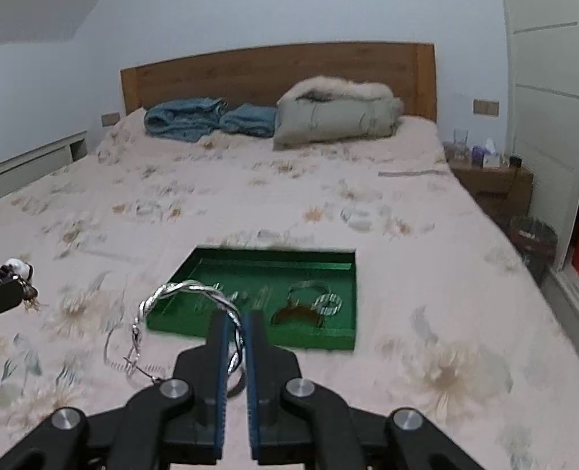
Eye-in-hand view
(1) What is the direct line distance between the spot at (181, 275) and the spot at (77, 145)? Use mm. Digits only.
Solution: 2149
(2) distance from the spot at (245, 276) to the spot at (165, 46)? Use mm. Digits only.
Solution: 1814
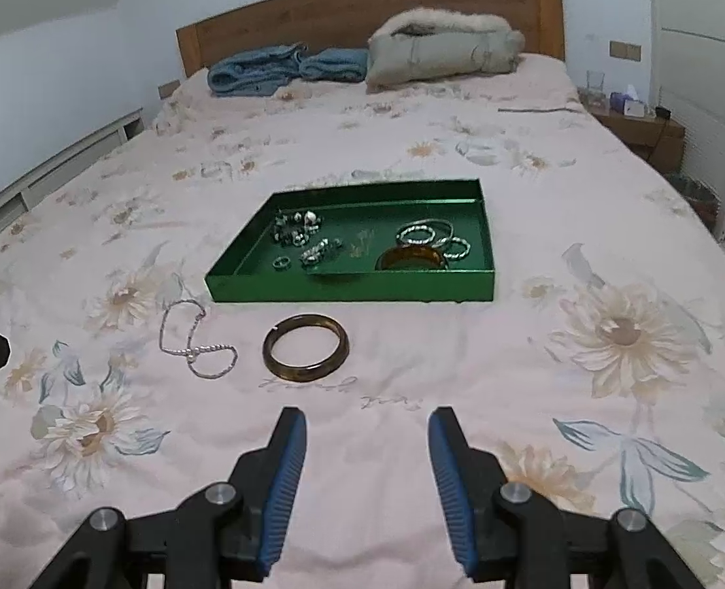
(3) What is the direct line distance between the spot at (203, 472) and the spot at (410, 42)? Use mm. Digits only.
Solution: 1355
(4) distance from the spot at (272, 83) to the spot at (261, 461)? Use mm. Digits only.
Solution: 1623
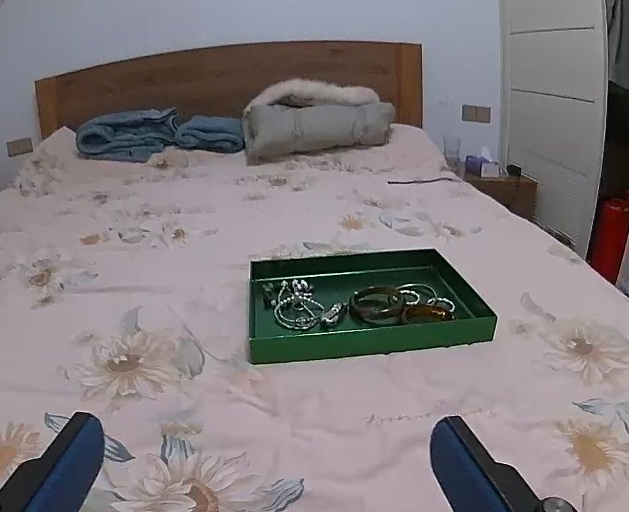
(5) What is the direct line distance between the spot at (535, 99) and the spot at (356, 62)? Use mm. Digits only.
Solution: 840
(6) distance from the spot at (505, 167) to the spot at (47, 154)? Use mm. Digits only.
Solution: 2140
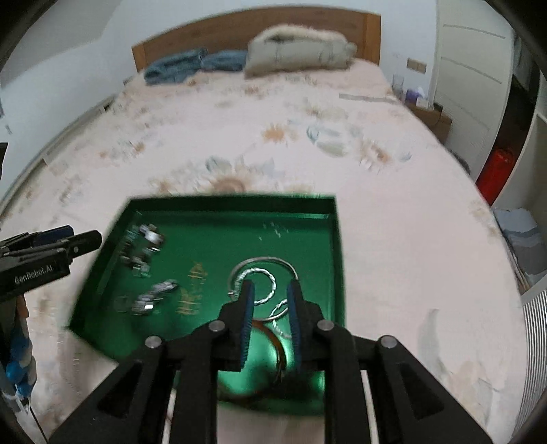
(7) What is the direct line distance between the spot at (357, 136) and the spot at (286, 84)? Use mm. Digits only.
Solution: 511
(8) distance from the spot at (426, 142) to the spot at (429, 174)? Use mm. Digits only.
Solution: 172
